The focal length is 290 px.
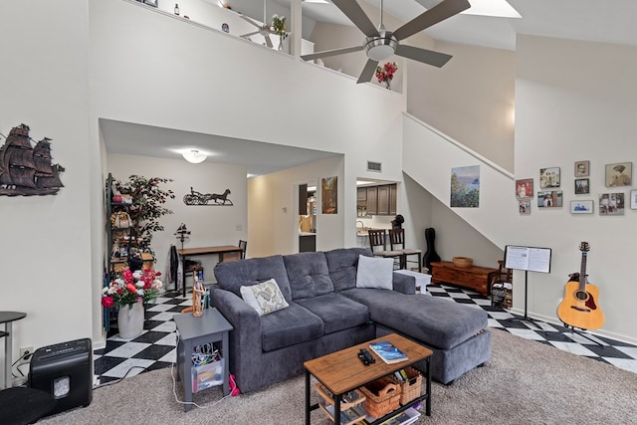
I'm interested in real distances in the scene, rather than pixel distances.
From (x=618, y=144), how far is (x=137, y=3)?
221 inches

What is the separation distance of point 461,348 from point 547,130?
3.19 m

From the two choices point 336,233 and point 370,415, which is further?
point 336,233

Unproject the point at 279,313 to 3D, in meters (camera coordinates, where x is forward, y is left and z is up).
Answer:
(2.75, 0.37, -0.94)

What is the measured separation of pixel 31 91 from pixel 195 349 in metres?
2.51

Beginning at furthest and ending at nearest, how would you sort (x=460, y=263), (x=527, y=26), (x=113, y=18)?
(x=460, y=263), (x=527, y=26), (x=113, y=18)

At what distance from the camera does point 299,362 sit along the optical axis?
253cm

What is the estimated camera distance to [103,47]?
311cm

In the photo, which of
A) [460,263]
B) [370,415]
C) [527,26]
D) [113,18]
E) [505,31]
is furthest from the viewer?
[460,263]

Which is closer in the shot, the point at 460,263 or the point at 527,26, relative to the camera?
the point at 527,26

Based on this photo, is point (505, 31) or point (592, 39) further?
point (505, 31)

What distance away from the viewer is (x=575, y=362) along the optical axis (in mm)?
2756

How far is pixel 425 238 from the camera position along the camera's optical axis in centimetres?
634

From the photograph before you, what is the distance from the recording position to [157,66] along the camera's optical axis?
134 inches

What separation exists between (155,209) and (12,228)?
7.18 ft

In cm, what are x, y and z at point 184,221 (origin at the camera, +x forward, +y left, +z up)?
(554, 254, -17)

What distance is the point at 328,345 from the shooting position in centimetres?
272

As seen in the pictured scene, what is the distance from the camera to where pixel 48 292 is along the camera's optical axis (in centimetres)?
243

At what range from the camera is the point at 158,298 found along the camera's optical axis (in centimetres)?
482

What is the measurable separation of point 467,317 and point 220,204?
4883 millimetres

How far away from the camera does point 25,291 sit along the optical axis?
92.8 inches

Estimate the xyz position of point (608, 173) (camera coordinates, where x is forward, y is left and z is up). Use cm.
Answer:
(333, -331, 44)

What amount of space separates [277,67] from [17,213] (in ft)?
11.3
